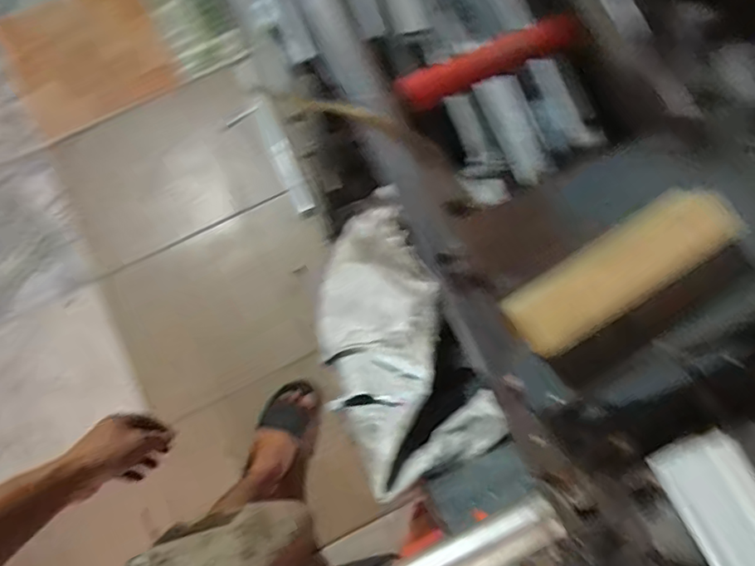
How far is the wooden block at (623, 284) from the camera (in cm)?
48.4
